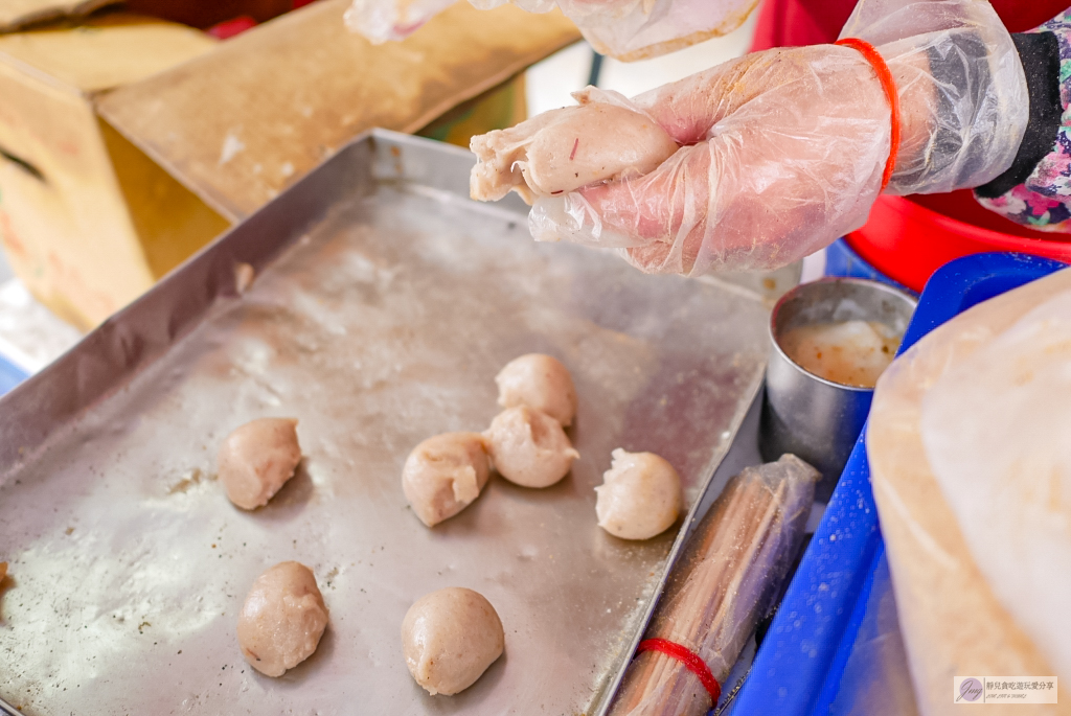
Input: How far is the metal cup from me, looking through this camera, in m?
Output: 0.41m.
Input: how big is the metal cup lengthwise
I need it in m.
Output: 0.11m.
